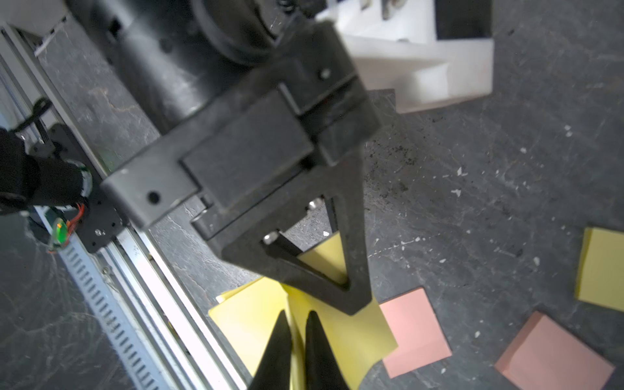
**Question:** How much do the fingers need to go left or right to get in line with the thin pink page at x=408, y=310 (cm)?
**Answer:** right: 13.0

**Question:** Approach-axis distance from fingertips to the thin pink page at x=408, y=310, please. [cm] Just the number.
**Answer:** 11.8

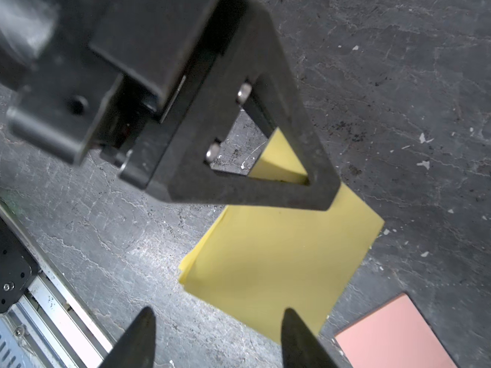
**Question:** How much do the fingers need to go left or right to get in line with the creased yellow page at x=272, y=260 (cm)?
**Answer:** right: 2.3

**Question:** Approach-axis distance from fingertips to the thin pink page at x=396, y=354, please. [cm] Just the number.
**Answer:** 7.8

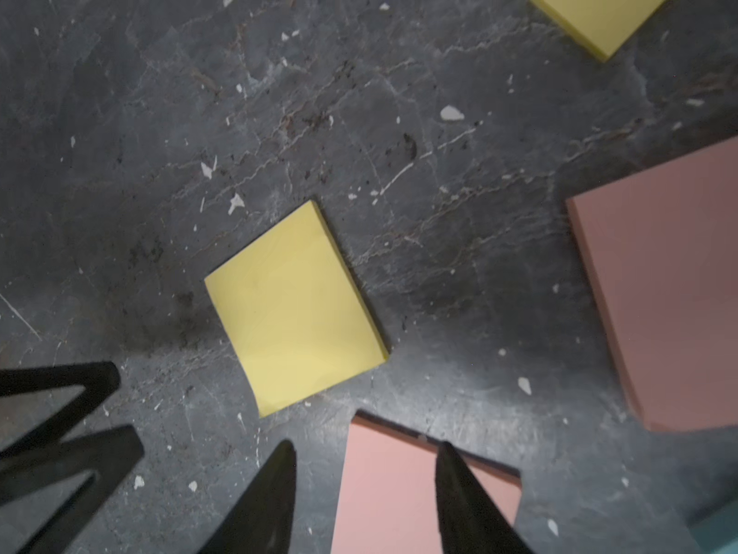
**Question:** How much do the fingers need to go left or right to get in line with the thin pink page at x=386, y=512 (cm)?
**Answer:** right: 0.8

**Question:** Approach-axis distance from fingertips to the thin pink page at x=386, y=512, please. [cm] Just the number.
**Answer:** 2.6

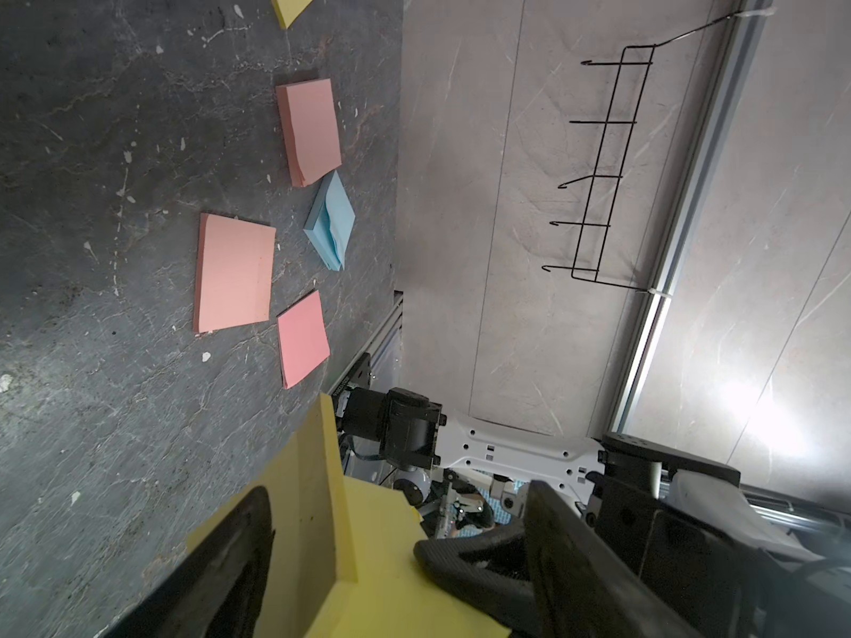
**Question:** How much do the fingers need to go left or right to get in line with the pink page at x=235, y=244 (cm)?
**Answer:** left: 11.9

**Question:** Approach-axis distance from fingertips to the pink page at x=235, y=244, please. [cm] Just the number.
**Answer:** 19.0

